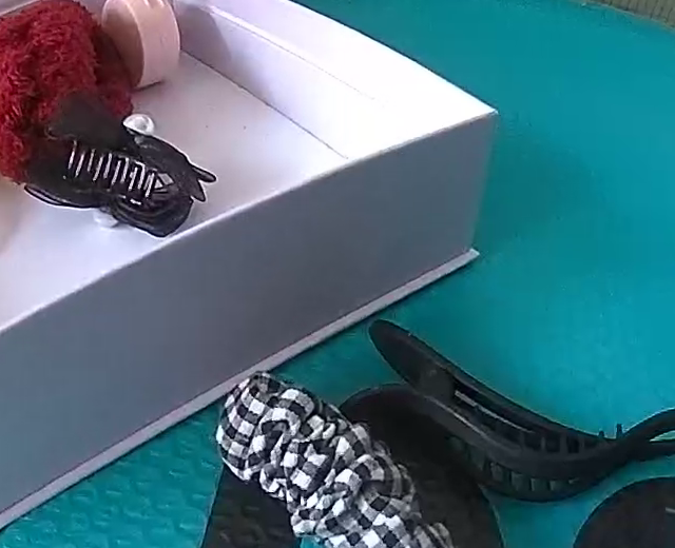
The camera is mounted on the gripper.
How far does the camera sit from the open white box located at (156, 334)? -> roughly 0.154 meters
Give a pixel on the long black hair clip, and its distance along the optical axis in meters. -> (514, 430), 0.163 meters
0.4 meters — is the spot at pixel (426, 319) closer than that to the camera? Reply YES or NO. -> YES
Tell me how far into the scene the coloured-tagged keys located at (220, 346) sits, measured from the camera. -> no coloured-tagged keys in this image
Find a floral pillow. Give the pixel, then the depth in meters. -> no floral pillow in this image
camera to the pink round case distance pls -> roughly 0.280 meters
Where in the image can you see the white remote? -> white remote not found
What is the direct line distance between the spot at pixel (502, 229) and the spot at pixel (220, 240)? -> roughly 0.132 meters
Can you see a red fuzzy scrunchie? Reply YES or NO. -> YES
